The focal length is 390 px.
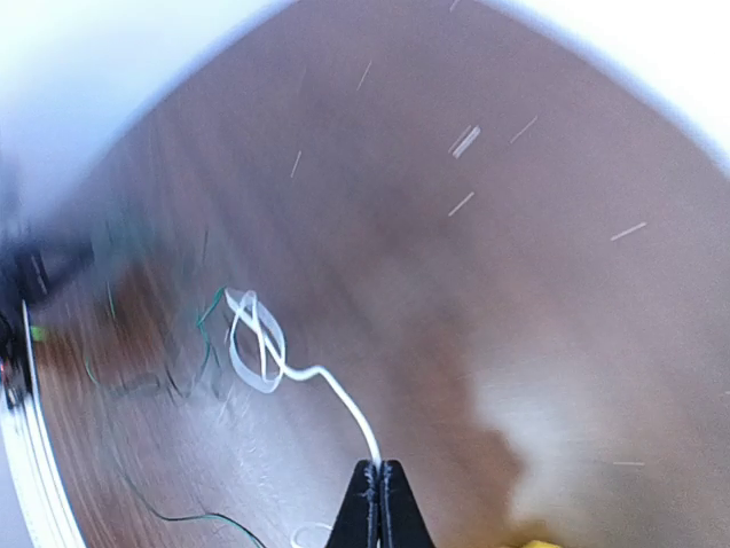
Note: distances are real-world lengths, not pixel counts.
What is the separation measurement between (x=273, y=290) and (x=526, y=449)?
226mm

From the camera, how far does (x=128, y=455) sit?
296 mm

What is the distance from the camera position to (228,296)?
323 mm

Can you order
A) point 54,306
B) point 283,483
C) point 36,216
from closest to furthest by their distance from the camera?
point 283,483, point 54,306, point 36,216

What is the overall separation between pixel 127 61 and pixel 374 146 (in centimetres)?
39.2

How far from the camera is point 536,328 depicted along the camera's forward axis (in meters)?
0.248

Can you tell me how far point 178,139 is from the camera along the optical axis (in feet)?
1.405

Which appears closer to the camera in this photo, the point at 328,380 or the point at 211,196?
the point at 328,380

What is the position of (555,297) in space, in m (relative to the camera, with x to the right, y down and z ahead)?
(0.134, 0.017, 0.251)

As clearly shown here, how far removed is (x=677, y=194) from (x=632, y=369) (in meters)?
0.156

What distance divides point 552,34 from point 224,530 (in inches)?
22.34

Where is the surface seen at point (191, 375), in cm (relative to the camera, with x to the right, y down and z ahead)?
(-15.0, 8.8, 30.6)

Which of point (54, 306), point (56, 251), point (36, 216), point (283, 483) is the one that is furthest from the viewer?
point (36, 216)

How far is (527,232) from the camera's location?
27.3 centimetres

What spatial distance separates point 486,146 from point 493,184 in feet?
0.128

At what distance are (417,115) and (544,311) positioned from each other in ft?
0.686

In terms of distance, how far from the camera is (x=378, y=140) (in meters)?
0.339

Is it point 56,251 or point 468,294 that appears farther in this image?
point 56,251

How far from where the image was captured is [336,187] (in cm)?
33.2

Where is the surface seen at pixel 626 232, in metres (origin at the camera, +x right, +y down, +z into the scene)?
(0.200, -0.032, 0.250)

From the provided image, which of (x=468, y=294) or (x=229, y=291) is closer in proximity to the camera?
(x=468, y=294)

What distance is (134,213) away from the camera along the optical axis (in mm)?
403

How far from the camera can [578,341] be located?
0.236 meters
